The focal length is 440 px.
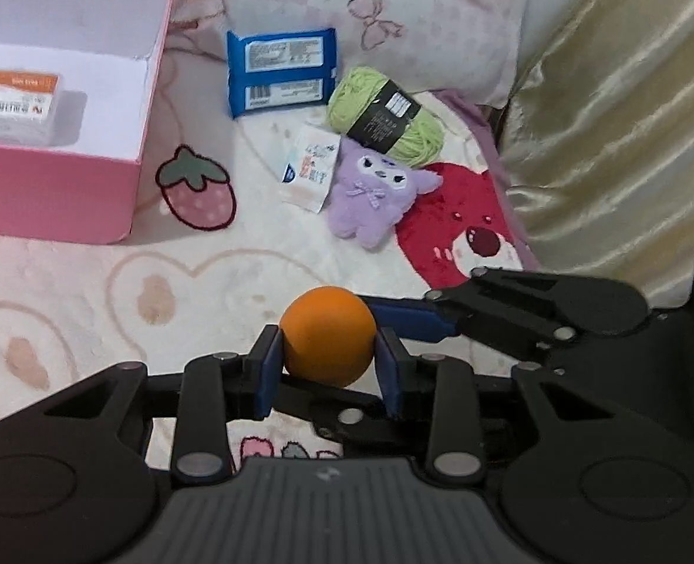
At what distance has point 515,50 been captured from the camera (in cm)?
52.8

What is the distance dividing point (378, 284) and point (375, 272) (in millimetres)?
11

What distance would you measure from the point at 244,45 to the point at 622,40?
0.719 m

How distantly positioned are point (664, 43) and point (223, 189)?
792 millimetres

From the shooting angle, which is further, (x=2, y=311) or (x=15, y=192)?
(x=2, y=311)

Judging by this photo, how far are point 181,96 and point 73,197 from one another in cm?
18.7

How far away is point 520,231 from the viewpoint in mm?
525

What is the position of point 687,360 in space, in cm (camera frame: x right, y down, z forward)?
(11.8, 3.1, 11.6)

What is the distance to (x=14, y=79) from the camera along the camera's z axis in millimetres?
246

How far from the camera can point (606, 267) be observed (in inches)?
26.48

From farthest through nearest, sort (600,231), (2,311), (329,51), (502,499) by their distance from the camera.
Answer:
(600,231) → (329,51) → (2,311) → (502,499)

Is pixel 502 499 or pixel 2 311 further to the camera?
pixel 2 311

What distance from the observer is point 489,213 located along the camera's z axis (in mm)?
492

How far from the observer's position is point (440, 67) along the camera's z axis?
480mm

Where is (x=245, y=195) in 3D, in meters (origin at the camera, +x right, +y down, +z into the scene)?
(-0.086, -0.072, 0.358)

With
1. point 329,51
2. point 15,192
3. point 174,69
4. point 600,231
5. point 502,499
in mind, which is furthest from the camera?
point 600,231

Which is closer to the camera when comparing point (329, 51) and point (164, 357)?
point (164, 357)

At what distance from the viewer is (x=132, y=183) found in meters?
0.220

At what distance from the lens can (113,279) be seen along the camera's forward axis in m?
0.278

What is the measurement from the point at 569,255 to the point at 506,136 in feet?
1.040

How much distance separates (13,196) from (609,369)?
31.2cm

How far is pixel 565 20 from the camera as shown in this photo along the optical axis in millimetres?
701

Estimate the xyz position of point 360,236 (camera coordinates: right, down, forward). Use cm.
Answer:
(1.1, -3.9, 37.4)
